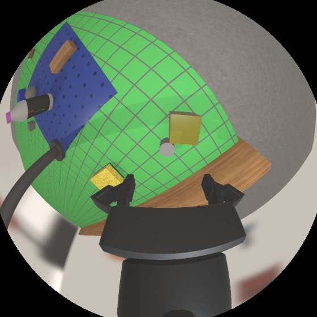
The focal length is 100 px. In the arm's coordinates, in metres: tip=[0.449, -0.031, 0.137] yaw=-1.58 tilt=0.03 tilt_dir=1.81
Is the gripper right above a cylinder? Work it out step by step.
Cylinder: pixel (166, 147)
Going straight down, the gripper lands at: (167, 137)
Offset right in the picture ≈ -0.002 m
Offset up in the picture ≈ -0.012 m
Picture right, in the arm's axes = (cos(yaw), sin(yaw)) = (cos(-1.58), sin(-1.58)) = (-0.009, -1.000)
Picture up, in the arm's axes = (-sin(yaw), cos(yaw)) = (1.000, -0.009)
Move = offset right * picture right + offset up * picture up = -0.002 * (-0.009, -1.000) + (-0.012) * (1.000, -0.009) = (-0.012, 0.002) m
Goal = tip + move = (0.449, -0.031) + (-0.012, 0.002) = (0.437, -0.029) m
Length of the move = sqrt((-0.012)^2 + 0.002^2) = 0.012 m
Lined up (within 0.02 m)? 0.012 < 0.02, so yes
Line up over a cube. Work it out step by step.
Cube: pixel (184, 128)
Going straight down, the gripper lands at: (167, 137)
Offset right in the picture ≈ 0.028 m
Offset up in the picture ≈ 0.039 m
Picture right, in the arm's axes = (cos(yaw), sin(yaw)) = (cos(-1.58), sin(-1.58)) = (-0.009, -1.000)
Picture up, in the arm's axes = (-sin(yaw), cos(yaw)) = (1.000, -0.009)
Move = offset right * picture right + offset up * picture up = 0.028 * (-0.009, -1.000) + 0.039 * (1.000, -0.009) = (0.039, -0.028) m
Goal = tip + move = (0.449, -0.031) + (0.039, -0.028) = (0.488, -0.059) m
Length of the move = sqrt(0.039^2 + (-0.028)^2) = 0.048 m
Lined up before the move (within 0.02 m)? 0.048 >= 0.02, so no
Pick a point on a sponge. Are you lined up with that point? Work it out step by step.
Sponge: pixel (107, 176)
Going straight down, the gripper lands at: (167, 137)
Offset right in the picture ≈ -0.172 m
Offset up in the picture ≈ -0.107 m
Picture right, in the arm's axes = (cos(yaw), sin(yaw)) = (cos(-1.58), sin(-1.58)) = (-0.009, -1.000)
Picture up, in the arm's axes = (-sin(yaw), cos(yaw)) = (1.000, -0.009)
Move = offset right * picture right + offset up * picture up = -0.172 * (-0.009, -1.000) + (-0.107) * (1.000, -0.009) = (-0.105, 0.173) m
Goal = tip + move = (0.449, -0.031) + (-0.105, 0.173) = (0.344, 0.142) m
Length of the move = sqrt((-0.105)^2 + 0.173^2) = 0.202 m
Lined up (within 0.02 m)? 0.202 >= 0.02, so no
